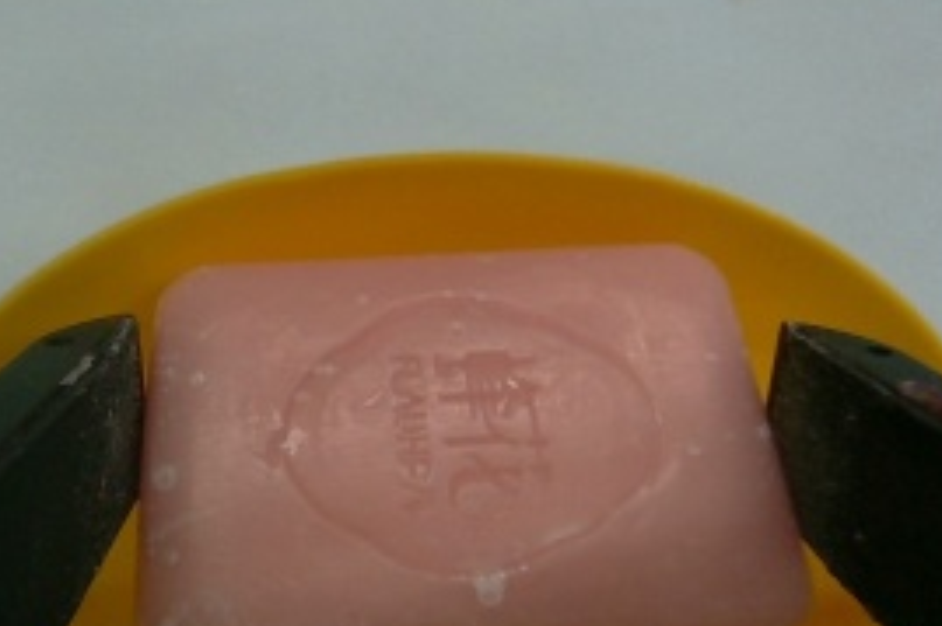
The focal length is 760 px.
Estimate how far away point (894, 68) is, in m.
0.19
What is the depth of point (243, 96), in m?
0.18
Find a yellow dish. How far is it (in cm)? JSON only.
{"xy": [418, 201], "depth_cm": 10.6}
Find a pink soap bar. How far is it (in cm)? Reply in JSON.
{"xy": [463, 466], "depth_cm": 7.5}
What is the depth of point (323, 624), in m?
0.08
